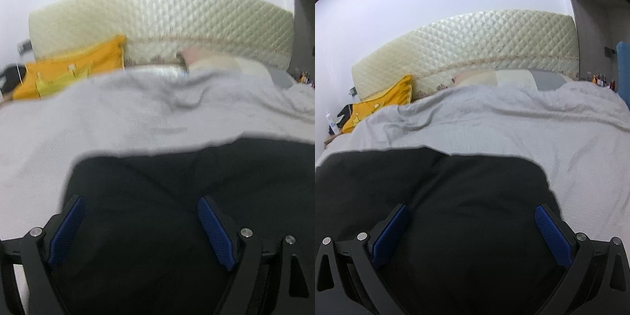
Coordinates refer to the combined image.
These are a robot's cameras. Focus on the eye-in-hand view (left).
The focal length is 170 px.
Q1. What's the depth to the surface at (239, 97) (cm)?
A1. 47.4 centimeters

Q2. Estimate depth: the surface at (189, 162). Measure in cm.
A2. 14.0 centimeters

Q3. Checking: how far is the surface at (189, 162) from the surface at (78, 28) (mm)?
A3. 978 millimeters

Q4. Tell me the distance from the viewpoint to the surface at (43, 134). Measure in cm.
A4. 35.2 centimeters

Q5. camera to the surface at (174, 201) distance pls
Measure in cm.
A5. 12.4 centimeters

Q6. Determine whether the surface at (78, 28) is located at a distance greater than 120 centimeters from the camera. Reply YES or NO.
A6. NO

